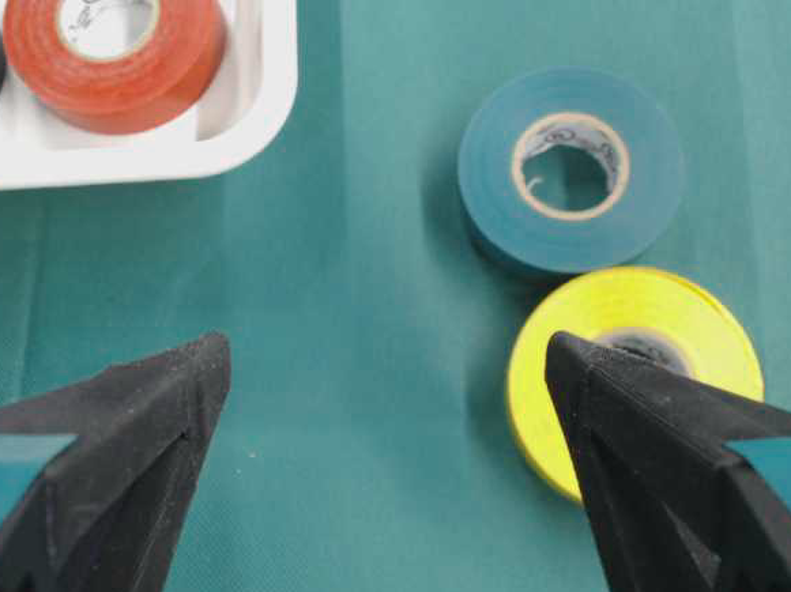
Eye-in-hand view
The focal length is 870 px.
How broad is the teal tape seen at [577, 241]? 7.0 centimeters or so.
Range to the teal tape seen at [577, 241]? That's 27.0 centimeters.
